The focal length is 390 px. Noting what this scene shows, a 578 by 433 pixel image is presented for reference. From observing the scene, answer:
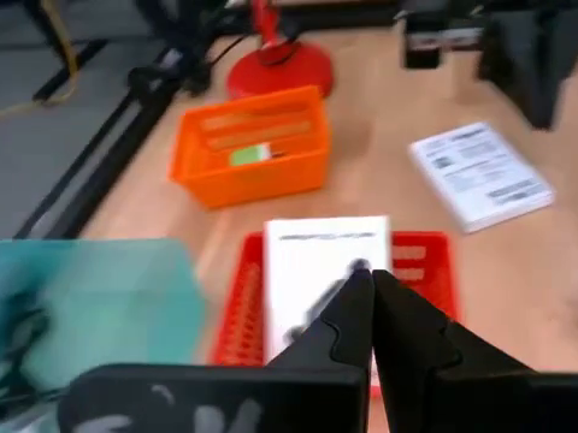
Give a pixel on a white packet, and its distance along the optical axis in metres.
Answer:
(323,271), 0.271 metres

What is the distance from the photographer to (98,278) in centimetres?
36.7

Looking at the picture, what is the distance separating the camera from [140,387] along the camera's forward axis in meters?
0.036

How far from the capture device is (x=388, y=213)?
36.6cm

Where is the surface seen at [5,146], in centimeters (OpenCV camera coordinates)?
(-158.0, -39.4, 231.7)

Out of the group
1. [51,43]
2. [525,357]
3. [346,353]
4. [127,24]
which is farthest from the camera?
[127,24]

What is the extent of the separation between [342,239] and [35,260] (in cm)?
27.3

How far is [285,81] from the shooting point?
1.646 ft

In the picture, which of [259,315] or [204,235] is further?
[204,235]

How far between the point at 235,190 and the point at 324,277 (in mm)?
159

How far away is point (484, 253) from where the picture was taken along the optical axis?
1.037 ft

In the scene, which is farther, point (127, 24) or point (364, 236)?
point (127, 24)

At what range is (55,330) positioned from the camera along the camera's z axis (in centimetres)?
35.4

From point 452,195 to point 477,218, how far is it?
0.109ft

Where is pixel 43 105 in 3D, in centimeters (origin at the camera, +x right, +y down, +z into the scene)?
(-151.9, -69.4, 256.1)

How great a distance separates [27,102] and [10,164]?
2.177ft

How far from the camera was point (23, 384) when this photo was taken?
0.320m

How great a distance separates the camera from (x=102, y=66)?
9.041 ft
